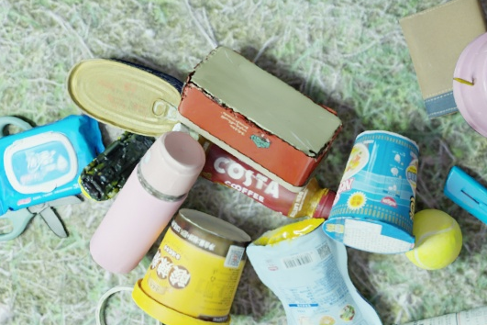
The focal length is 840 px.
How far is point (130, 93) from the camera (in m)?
0.958
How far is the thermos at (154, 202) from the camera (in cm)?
96.2
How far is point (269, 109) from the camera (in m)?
0.879
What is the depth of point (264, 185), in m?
0.926
